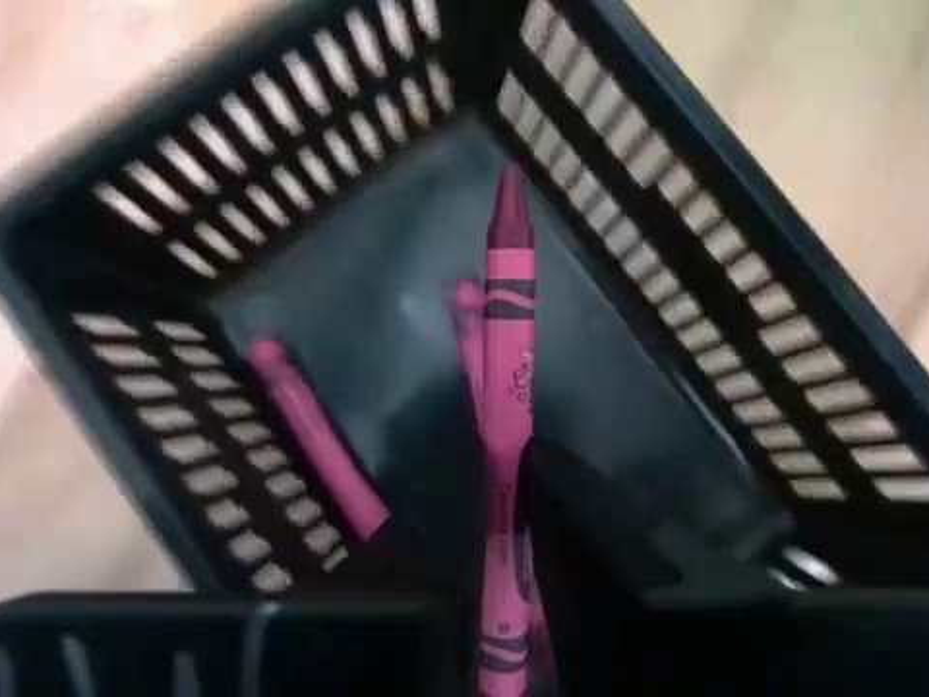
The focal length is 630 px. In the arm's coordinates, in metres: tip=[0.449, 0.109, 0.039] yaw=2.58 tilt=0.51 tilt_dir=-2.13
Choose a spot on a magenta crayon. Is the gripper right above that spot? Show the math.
Magenta crayon: at (502, 395)
Going straight down, the gripper lands at: (500, 457)
Gap right in the picture ≈ -0.003 m
Gap up in the picture ≈ 0.011 m
Picture right, in the arm's axes = (cos(yaw), sin(yaw)) = (cos(2.58), sin(2.58)) = (-0.846, 0.533)
Picture up, in the arm's axes = (-sin(yaw), cos(yaw)) = (-0.533, -0.846)
Move = gap right * picture right + gap up * picture up = -0.003 * (-0.846, 0.533) + 0.011 * (-0.533, -0.846) = (-0.003, -0.011) m
New position = tip + move = (0.449, 0.109) + (-0.003, -0.011) = (0.446, 0.098) m
Distance to move = sqrt((-0.003)^2 + (-0.011)^2) = 0.011 m
Lined up (within 0.02 m)? 0.011 < 0.02, so yes
